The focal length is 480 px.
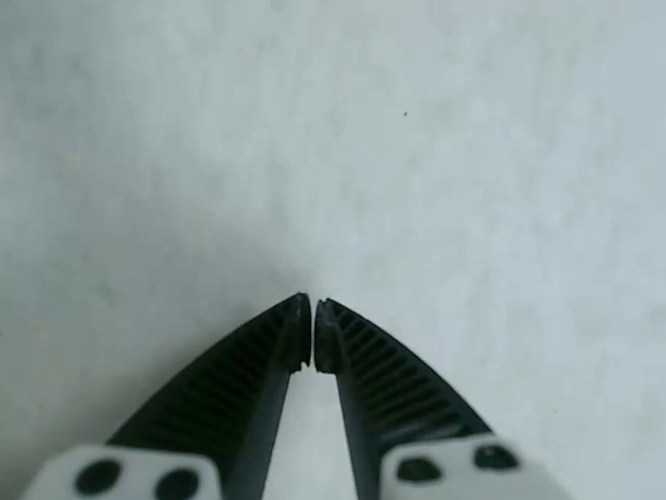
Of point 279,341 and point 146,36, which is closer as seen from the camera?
point 279,341

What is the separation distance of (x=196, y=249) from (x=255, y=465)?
0.067 m

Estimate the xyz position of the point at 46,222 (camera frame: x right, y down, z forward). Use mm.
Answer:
(-80, -7, 135)

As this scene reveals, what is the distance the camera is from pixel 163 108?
141mm

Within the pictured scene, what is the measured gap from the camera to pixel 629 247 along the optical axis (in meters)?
0.154

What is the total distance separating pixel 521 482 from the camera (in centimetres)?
7.1

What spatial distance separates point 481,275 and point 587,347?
41 mm

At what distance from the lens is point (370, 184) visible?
5.73 inches

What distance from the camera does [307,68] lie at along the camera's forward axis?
14.6cm

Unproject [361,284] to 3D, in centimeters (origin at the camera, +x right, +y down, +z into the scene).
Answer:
(0.9, 1.0, 14.3)

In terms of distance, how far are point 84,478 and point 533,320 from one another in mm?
126

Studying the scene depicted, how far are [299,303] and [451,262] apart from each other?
0.164 ft

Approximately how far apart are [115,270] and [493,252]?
11.2 cm

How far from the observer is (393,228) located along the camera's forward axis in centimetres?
14.6

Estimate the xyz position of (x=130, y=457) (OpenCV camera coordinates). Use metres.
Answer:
(-0.032, 0.032, 0.075)

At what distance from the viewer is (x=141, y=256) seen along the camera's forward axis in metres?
0.137

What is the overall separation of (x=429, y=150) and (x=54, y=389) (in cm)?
12.7

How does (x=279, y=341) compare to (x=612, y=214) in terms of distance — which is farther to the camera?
(x=612, y=214)

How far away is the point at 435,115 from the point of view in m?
0.150

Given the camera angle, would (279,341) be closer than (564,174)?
Yes

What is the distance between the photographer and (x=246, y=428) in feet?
0.287
